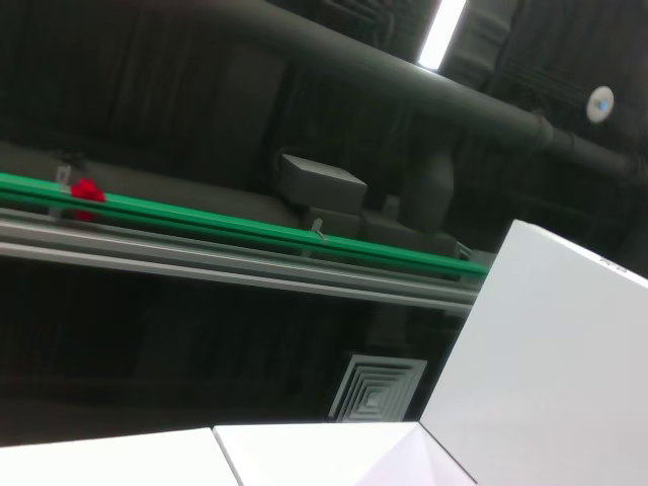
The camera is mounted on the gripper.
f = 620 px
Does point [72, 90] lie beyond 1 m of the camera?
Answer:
Yes
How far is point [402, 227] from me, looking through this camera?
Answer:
Around 3.06 m
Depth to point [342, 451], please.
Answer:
Around 0.94 m
